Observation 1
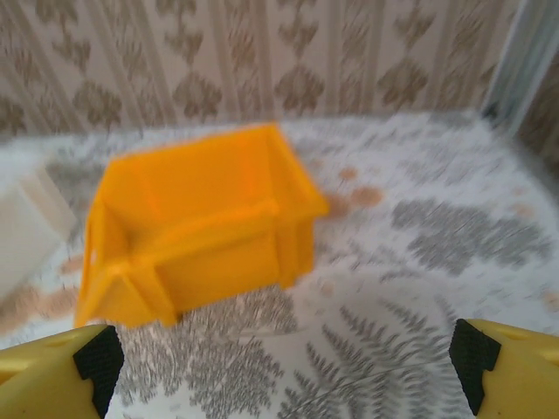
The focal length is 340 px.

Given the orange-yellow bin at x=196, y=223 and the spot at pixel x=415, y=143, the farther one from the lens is the spot at pixel x=415, y=143.
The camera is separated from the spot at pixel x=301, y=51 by 43 centimetres.
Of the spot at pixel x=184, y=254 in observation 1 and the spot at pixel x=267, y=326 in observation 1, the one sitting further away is the spot at pixel x=267, y=326 in observation 1.
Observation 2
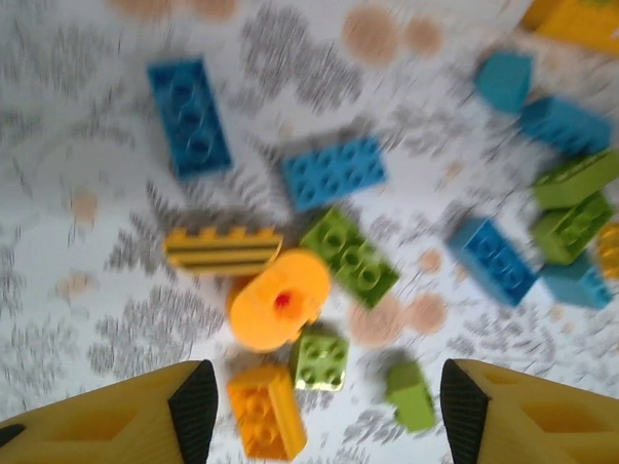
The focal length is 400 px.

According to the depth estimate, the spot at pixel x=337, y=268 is 25 centimetres from the camera.
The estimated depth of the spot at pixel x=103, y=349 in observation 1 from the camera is 8 centimetres.
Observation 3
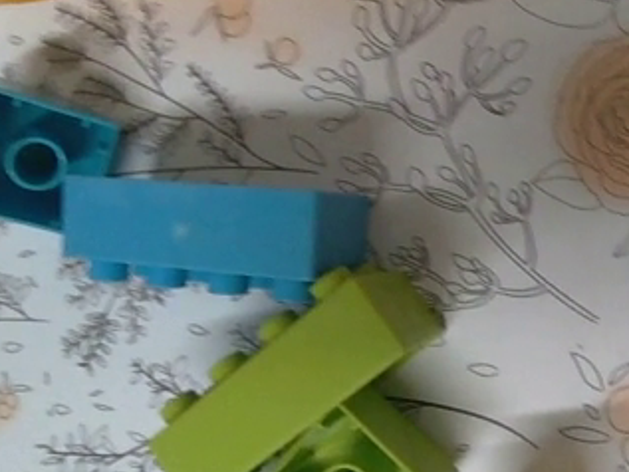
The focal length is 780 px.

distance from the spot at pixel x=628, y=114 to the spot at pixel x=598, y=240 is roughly 3 centimetres
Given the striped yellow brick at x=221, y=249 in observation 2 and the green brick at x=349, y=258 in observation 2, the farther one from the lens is the green brick.
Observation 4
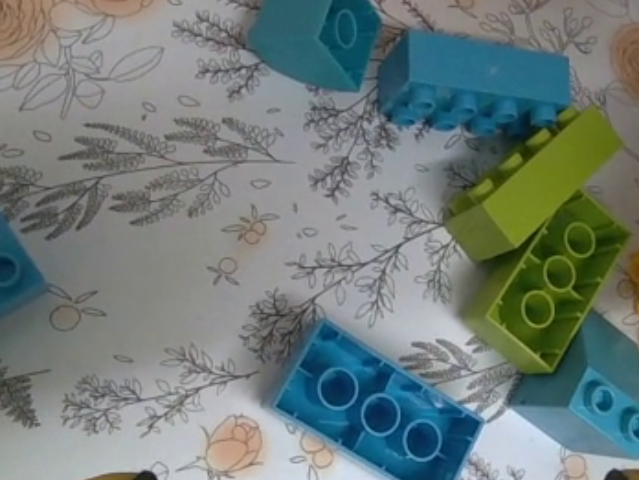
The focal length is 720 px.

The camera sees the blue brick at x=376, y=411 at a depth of 23 centimetres.
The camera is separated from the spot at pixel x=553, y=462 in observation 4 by 26 centimetres.
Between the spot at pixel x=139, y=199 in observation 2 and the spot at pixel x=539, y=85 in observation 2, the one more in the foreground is the spot at pixel x=139, y=199 in observation 2.
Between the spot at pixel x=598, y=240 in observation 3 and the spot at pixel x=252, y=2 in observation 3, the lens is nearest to the spot at pixel x=598, y=240 in observation 3.
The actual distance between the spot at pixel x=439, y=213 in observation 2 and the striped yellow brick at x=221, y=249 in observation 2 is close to 16 centimetres.
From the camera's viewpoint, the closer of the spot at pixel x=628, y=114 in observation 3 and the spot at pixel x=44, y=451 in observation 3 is the spot at pixel x=628, y=114 in observation 3.
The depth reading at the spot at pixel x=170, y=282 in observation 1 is 22 centimetres.
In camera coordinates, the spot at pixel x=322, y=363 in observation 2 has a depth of 24 centimetres.
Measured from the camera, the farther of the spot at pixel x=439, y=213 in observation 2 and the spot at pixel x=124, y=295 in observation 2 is the spot at pixel x=439, y=213 in observation 2.
